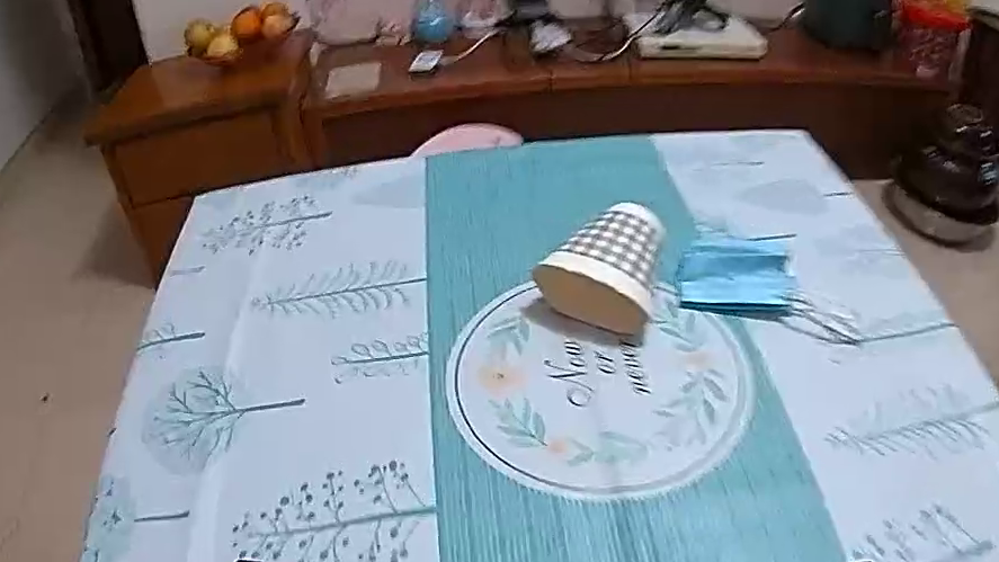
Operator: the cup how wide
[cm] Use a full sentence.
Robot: The physical width of the cup comes out to 7.1 cm.
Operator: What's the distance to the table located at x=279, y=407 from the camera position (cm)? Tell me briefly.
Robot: The table is at a depth of 45.0 cm.
